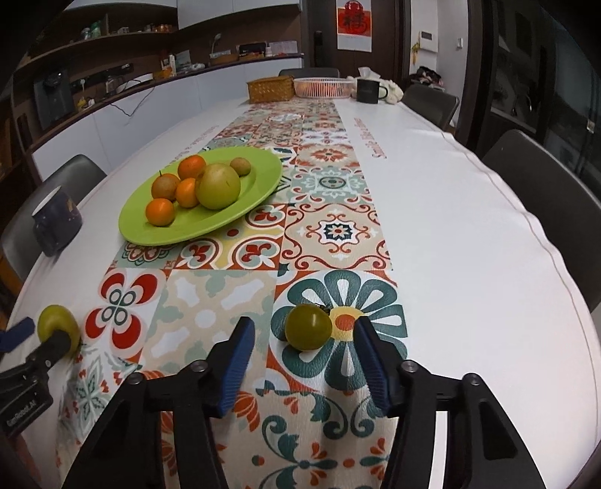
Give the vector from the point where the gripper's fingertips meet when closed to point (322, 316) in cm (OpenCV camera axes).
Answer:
(0.9, -0.4, 0.0)

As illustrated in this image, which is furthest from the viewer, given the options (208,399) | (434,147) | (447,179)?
(434,147)

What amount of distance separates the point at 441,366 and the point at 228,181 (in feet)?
0.784

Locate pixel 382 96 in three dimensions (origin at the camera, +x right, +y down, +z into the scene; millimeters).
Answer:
(300, -623, 693)

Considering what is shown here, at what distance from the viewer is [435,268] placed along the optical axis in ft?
0.582

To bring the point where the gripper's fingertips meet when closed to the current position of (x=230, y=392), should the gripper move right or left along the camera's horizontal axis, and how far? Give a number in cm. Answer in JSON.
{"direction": "left", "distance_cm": 2.8}

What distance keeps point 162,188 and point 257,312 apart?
0.584 feet

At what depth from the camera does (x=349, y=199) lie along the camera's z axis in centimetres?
24.6

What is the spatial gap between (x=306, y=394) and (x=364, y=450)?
0.049 m

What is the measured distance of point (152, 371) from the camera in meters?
0.124

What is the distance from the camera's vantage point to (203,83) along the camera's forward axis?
1.410 metres

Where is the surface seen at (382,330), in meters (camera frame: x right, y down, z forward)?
(0.053, 0.047, 0.144)

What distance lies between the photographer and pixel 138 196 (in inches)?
10.04

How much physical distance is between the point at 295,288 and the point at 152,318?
11.9 centimetres

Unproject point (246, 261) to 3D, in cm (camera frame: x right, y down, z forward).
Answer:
(-4.8, 0.2, 18.9)

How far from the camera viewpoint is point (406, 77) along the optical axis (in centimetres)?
149.2

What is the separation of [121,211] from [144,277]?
4.94 inches

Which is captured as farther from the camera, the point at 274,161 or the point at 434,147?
the point at 434,147

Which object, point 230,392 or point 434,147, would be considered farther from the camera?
point 434,147

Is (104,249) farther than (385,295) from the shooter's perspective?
Yes

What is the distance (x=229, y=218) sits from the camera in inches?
7.71

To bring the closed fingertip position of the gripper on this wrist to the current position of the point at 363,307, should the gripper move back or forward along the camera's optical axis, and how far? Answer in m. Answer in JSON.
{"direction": "forward", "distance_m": 0.027}

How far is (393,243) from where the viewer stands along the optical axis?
19.8 cm

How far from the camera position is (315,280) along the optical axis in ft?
0.571

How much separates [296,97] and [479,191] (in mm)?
800

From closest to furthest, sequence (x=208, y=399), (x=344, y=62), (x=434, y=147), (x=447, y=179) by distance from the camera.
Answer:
(x=208, y=399) → (x=447, y=179) → (x=434, y=147) → (x=344, y=62)

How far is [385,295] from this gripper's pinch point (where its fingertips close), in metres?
0.068
